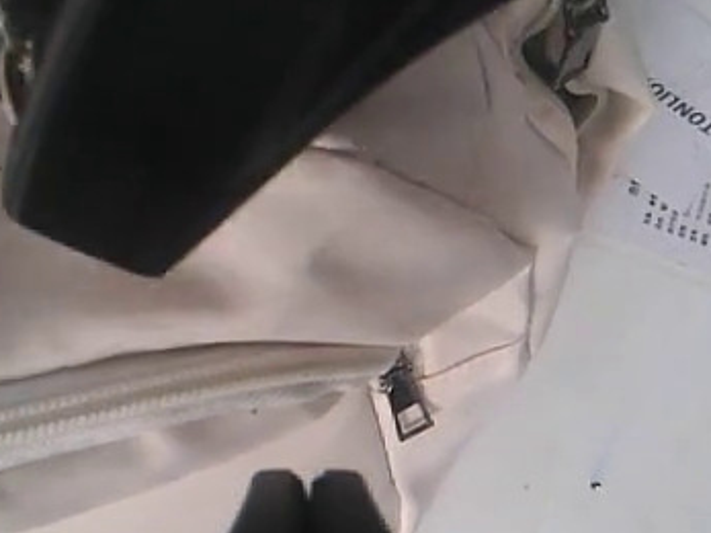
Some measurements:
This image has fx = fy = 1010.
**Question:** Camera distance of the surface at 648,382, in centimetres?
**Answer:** 36.0 centimetres

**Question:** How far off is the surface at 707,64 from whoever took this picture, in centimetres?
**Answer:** 38.3 centimetres

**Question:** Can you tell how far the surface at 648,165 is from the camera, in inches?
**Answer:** 14.7 inches

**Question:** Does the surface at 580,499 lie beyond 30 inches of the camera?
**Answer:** No

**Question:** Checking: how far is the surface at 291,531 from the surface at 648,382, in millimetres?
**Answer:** 283 millimetres

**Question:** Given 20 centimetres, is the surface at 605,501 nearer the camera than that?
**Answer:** No

